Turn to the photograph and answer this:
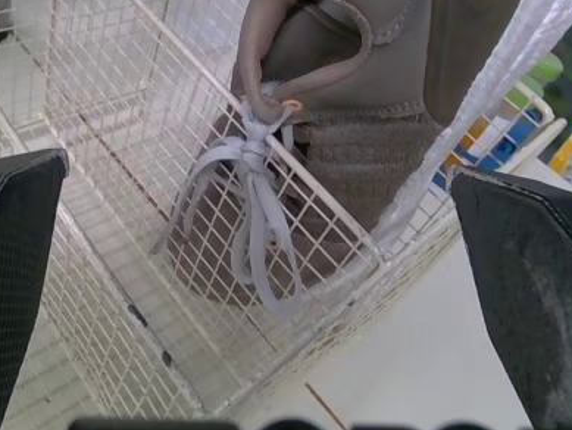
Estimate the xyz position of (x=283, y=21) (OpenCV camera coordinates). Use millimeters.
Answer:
(-1, -65, 188)

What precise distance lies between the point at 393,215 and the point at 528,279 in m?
0.14

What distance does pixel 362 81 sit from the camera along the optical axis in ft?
0.58

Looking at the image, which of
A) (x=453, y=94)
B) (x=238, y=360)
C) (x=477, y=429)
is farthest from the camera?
(x=238, y=360)

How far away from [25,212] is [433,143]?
0.15 m

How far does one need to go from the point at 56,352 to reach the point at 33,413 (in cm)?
3.4

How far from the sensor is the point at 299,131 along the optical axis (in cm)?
20.4

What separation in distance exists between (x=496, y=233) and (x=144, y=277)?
30.1 centimetres

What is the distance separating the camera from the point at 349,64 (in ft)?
0.58

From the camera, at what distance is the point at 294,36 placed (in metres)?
0.19

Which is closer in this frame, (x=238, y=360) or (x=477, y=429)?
(x=477, y=429)

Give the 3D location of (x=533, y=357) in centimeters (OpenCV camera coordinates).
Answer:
(3.3, 1.9, 8.2)

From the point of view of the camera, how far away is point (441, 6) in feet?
0.54

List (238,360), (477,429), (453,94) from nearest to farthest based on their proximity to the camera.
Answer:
(477,429) < (453,94) < (238,360)

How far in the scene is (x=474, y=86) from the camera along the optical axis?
18.6cm

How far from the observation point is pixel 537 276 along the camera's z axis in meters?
0.08

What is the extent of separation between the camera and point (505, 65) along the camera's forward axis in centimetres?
18.4

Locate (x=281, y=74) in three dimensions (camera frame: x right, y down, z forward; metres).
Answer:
(-0.002, -0.049, 0.198)

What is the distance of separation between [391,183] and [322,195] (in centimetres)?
2.7

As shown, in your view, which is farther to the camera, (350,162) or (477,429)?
(350,162)

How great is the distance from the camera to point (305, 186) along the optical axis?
21.8 cm

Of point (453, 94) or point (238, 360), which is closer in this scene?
point (453, 94)

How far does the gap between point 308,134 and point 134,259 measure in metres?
0.21
